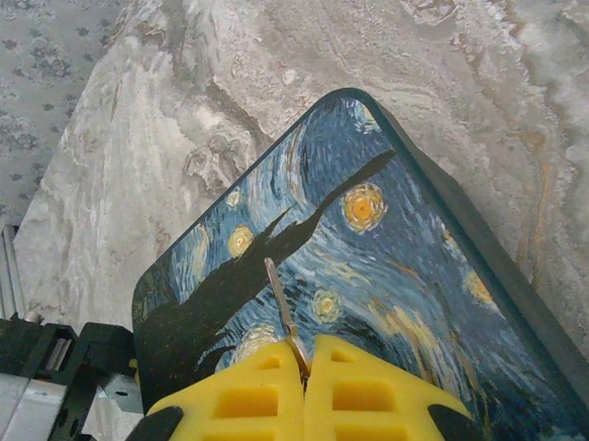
For the surface at (201,324) versus the surface at (212,9), the deeper object is the surface at (212,9).
Out of the surface at (367,349) and the surface at (233,294), closest to the camera is the surface at (367,349).
The surface at (473,406) appears at a camera distance of 3.1 inches.
Seen from the camera, the surface at (31,116) lies at a depth of 21.6 inches.
The distance between the camera and the surface at (434,3) comes out to 7.5 inches.
